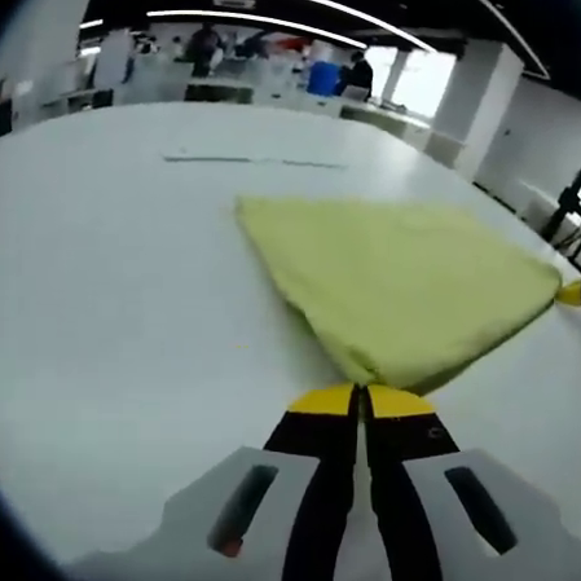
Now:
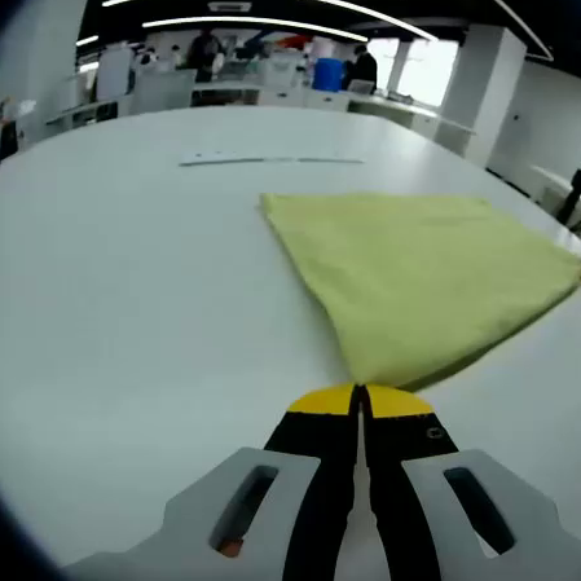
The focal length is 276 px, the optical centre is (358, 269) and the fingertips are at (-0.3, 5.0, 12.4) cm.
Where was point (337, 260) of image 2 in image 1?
[314, 267]
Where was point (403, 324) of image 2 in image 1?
[377, 335]
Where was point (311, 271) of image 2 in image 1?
[286, 276]
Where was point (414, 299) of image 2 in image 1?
[389, 310]
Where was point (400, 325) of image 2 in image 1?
[374, 336]
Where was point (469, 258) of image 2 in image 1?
[447, 270]
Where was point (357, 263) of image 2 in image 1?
[333, 271]
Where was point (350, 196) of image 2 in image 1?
[331, 202]
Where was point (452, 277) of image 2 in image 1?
[429, 289]
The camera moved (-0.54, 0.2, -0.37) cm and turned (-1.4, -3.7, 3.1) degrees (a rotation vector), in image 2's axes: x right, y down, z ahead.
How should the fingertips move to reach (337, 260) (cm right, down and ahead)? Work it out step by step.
Match in image 1: (314, 267)
Lens distortion: small
Corrected for the turn = (314, 267) rotated by (1.4, 3.7, -3.1) degrees = (332, 262)
Shift in x = 332 − 337 = -5 px, too small to triangulate
Depth by eye ≈ 19.9 cm
Right of the camera = (x − centre x) × depth ÷ focal length = (337 − 358) × 19.9 ÷ 276 = -1.5 cm
Down from the camera = (y − centre y) × depth ÷ focal length = (260 − 269) × 19.9 ÷ 276 = -0.6 cm
From the fingertips = (right, down, depth) − fingertips = (-1.5, -0.6, 19.9) − (-0.3, 5.0, 12.4) = (-1.2, -5.6, 7.5) cm
Between the fingers? no
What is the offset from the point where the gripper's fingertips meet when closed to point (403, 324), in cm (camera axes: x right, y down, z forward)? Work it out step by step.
Match in image 1: (377, 335)
Lens distortion: small
Corrected for the turn = (377, 335) rotated by (1.4, 3.7, -3.1) degrees = (398, 327)
Shift in x = 398 − 403 = -5 px, too small to triangulate
Depth by eye ≈ 15.6 cm
Right of the camera = (x − centre x) × depth ÷ focal length = (403 − 358) × 15.6 ÷ 276 = 2.5 cm
Down from the camera = (y − centre y) × depth ÷ focal length = (324 − 269) × 15.6 ÷ 276 = 3.1 cm
From the fingertips = (right, down, depth) − fingertips = (2.5, 3.1, 15.6) − (-0.3, 5.0, 12.4) = (2.8, -1.9, 3.2) cm
Between the fingers? no
